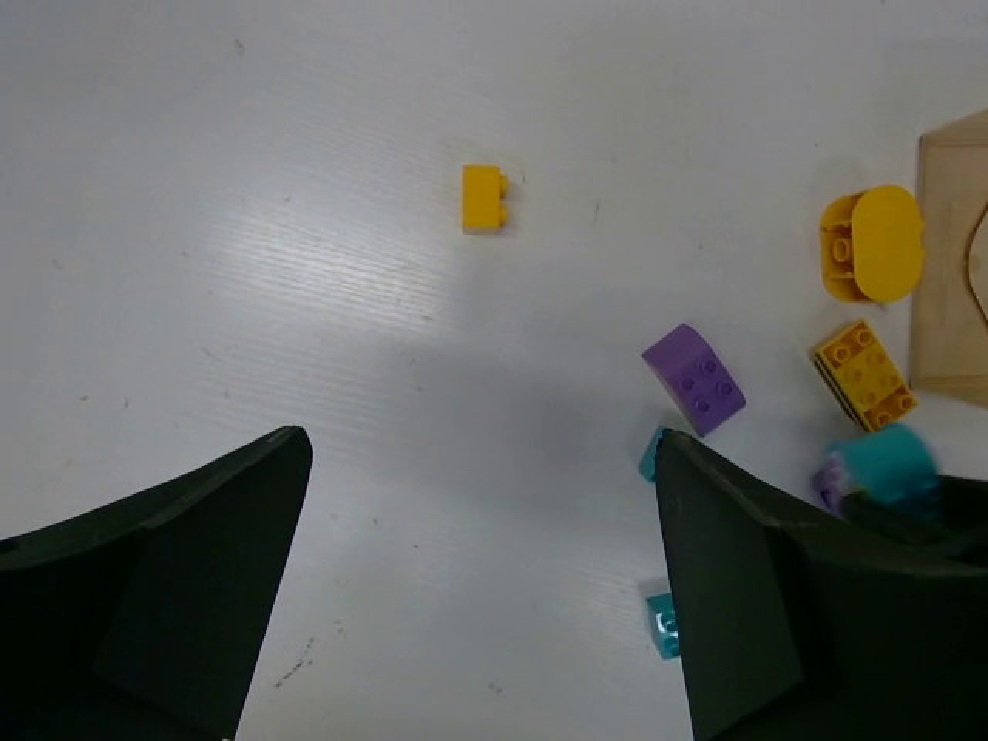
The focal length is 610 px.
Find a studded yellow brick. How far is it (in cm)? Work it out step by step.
Position in the image: (485, 186)
Opposite edges: (485, 165), (485, 230)
Size in pixels = 230 - 165 = 65 px
Actual size: about 3.3 cm
Depth = focal length * actual size / size in pixels = 610 * 3.3 / 65 = 31.0 cm
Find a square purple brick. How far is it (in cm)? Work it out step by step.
Position in the image: (690, 371)
Opposite edges: (665, 337), (724, 418)
Size in pixels = sqrt((724 - 665)^2 + (418 - 337)^2) = 100 px
Actual size: about 5.7 cm
Depth = focal length * actual size / size in pixels = 610 * 5.7 / 100 = 34.8 cm
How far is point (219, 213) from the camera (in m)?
0.33
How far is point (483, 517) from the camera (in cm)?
36.3
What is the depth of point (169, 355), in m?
0.34
